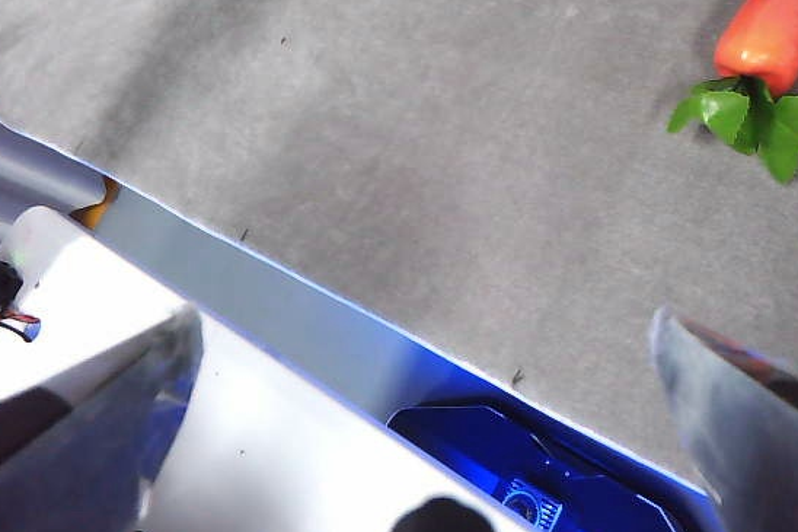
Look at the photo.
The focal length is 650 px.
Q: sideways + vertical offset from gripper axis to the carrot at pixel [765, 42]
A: Move the gripper 15.6 centimetres to the right and 2.9 centimetres up.
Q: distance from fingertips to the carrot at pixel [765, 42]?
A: That's about 25.4 centimetres.
